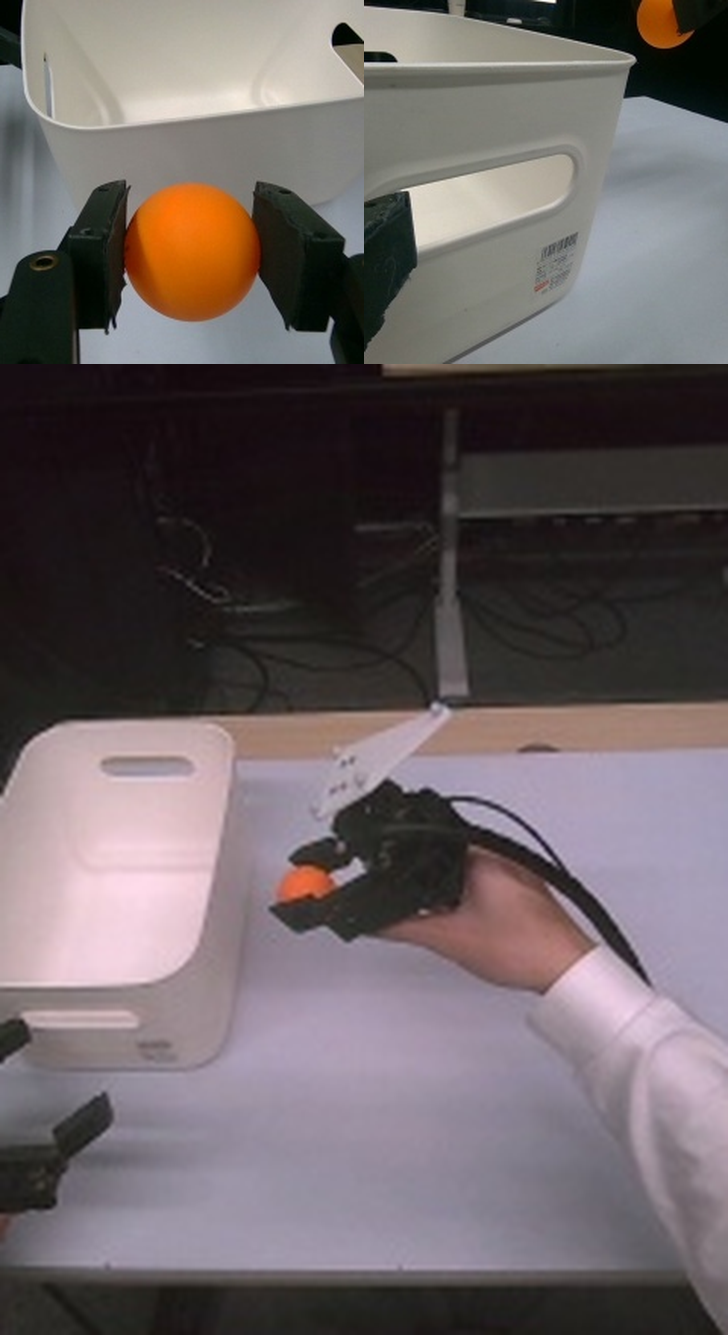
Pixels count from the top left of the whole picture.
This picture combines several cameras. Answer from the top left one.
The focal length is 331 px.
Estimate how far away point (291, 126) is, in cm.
18.7
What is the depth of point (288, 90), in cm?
36.2
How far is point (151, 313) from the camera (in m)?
0.25
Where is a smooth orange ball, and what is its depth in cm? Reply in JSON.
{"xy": [190, 251], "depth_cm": 8.2}
